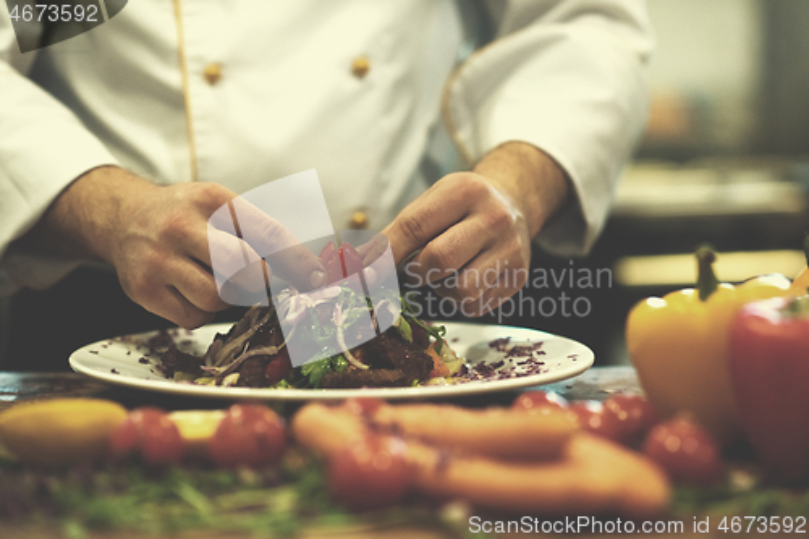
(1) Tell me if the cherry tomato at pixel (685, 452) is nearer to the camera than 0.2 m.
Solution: no
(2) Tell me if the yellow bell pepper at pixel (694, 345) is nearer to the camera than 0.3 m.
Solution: no
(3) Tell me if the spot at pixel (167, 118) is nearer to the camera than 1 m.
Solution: yes
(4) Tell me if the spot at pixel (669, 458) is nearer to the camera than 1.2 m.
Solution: yes
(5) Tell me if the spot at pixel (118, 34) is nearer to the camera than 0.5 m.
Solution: no
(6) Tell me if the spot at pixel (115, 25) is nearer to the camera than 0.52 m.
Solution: no
